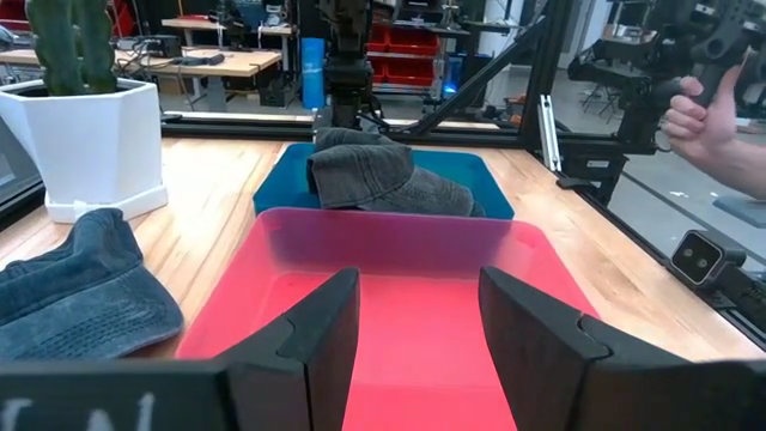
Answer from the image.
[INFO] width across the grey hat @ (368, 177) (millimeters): 67
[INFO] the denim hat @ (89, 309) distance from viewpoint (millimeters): 270
